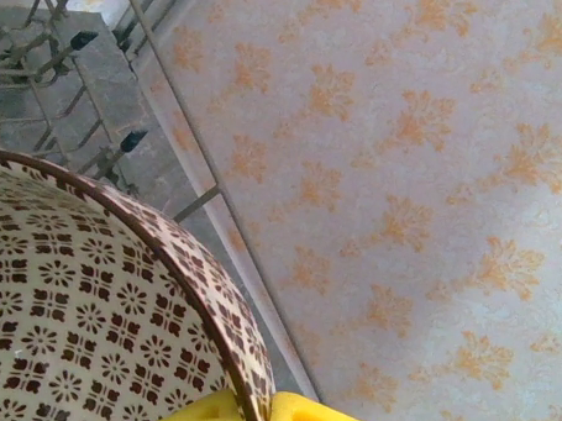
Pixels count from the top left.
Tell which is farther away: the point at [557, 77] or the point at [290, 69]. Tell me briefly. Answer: The more distant is the point at [290, 69].
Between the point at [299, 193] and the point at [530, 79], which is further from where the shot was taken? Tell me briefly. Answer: The point at [299, 193] is further.
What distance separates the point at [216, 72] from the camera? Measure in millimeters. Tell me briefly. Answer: Depth: 533 mm.
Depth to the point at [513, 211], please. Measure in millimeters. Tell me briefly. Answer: It's roughly 395 mm from the lens.
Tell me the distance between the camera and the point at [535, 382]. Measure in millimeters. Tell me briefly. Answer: That's 415 mm.
